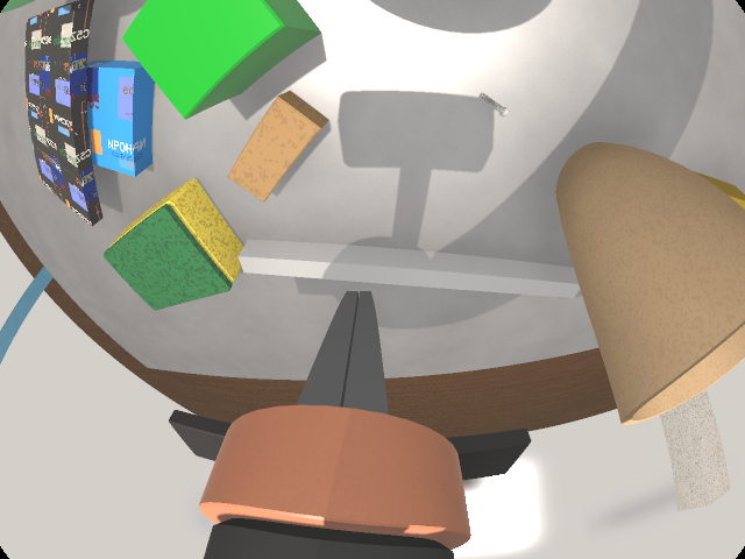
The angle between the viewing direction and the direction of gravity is 46°.
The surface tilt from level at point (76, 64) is 78°.
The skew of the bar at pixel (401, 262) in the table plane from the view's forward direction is 88°.
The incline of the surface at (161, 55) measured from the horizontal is 0°.
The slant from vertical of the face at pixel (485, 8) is 90°.
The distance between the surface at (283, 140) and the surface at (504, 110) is 10.7cm.
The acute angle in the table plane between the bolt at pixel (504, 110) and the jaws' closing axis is 26°.
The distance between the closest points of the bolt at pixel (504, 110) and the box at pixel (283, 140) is 7.4cm.
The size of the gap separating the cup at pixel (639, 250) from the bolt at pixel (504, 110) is 4.5cm.
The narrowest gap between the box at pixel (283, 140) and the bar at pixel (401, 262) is 4.1cm.
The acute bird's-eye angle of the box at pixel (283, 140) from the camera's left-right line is 47°.
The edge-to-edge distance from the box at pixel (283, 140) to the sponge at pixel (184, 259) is 3.5cm.
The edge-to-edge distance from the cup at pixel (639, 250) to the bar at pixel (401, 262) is 3.2cm.
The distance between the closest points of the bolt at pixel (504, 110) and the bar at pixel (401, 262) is 9.4cm.
